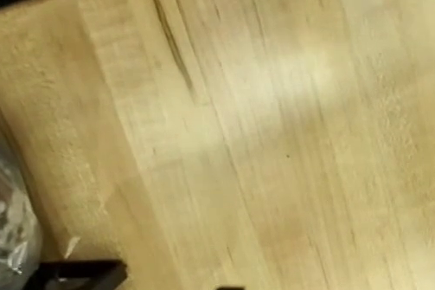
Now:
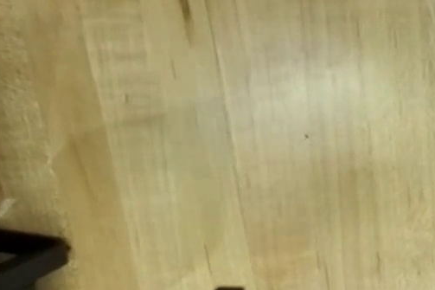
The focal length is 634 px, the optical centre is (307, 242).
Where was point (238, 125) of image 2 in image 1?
[238, 156]
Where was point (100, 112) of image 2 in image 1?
[136, 163]
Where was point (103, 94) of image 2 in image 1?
[136, 150]
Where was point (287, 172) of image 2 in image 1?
[278, 184]
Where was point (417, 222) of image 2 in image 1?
[375, 203]
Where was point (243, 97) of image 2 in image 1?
[238, 136]
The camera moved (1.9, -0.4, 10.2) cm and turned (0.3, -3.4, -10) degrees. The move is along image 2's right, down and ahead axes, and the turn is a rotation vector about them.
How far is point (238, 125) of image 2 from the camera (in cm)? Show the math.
Same point in image 1: (238, 156)
Lens distortion: small
Corrected for the turn = (238, 156) rotated by (-0.3, 3.4, 10) degrees = (291, 152)
Parallax in x = 291 - 238 = 53 px
Pixels from centre = 291 - 307 = -16 px
Depth = (focal length * move right - pixels from centre * move ahead) / parallax = (634 * 1.9 - (-16) * 10.2) / 53 = (1204.6 - (-163.2)) / 53 = 1367.8 / 53 = 25.8 cm
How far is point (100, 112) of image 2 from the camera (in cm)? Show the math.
Same point in image 1: (136, 163)
Lens distortion: small
Corrected for the turn = (136, 163) rotated by (-0.3, 3.4, 10) degrees = (191, 143)
Parallax in x = 191 - 100 = 91 px
Pixels from centre = 191 - 307 = -116 px
Depth = (focal length * move right - pixels from centre * move ahead) / parallax = (634 * 1.9 - (-116) * 10.2) / 91 = (1204.6 - (-1183.2)) / 91 = 2387.8 / 91 = 26.2 cm
